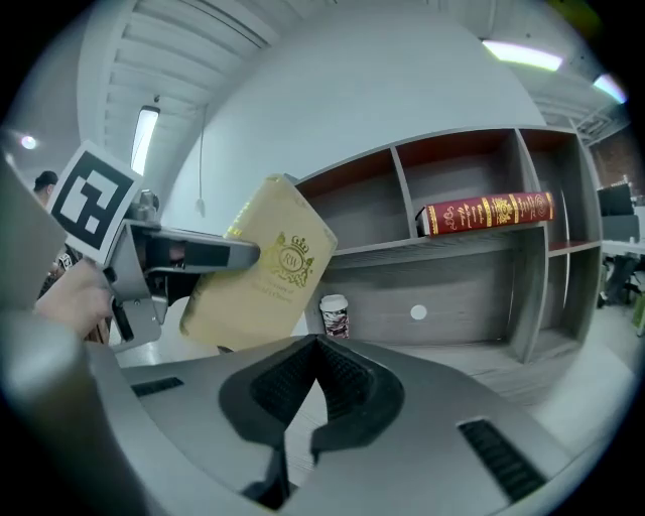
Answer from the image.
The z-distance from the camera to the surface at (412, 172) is 14.2 in.
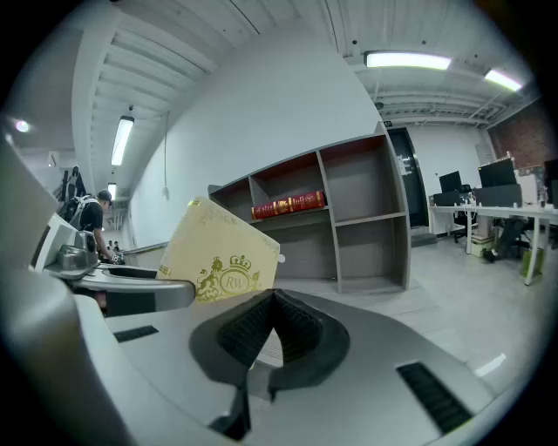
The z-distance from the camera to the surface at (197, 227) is 5.0 in.
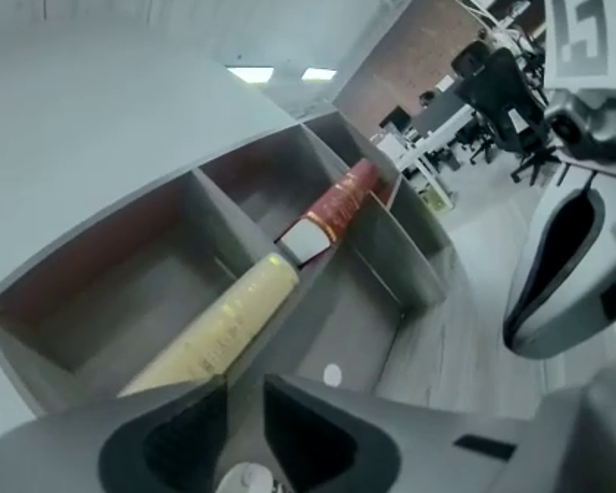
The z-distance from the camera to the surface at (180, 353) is 5.5 in.
